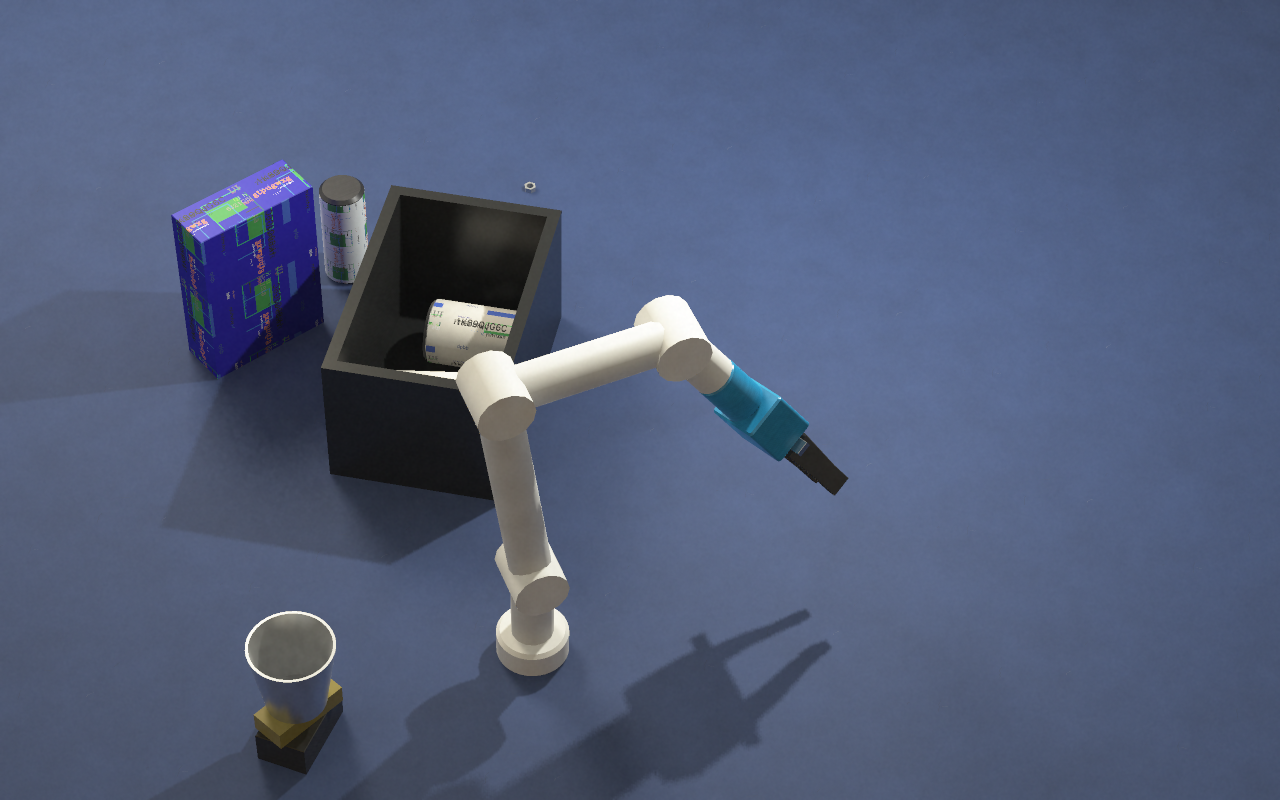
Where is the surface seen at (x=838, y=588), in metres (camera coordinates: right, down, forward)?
(0.215, 0.204, 3.031)

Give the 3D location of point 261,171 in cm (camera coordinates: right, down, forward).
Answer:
(-42.7, -25.8, 315.4)

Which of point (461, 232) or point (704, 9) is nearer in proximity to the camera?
point (461, 232)

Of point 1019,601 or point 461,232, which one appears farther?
point 461,232

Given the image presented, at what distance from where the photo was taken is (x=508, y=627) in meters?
2.939

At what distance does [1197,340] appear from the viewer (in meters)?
3.306

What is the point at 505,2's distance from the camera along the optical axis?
3.718m

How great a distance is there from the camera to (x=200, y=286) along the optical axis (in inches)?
123.33

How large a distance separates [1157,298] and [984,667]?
2.034 ft

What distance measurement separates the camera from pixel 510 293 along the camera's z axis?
129.11 inches

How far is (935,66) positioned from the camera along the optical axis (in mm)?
3645

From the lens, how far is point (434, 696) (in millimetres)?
2918

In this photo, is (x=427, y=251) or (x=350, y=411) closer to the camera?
(x=350, y=411)

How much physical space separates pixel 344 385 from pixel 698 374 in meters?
0.443

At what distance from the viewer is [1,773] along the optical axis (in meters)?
2.838

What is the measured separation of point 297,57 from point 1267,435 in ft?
4.363

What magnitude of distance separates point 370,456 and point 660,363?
18.89 inches
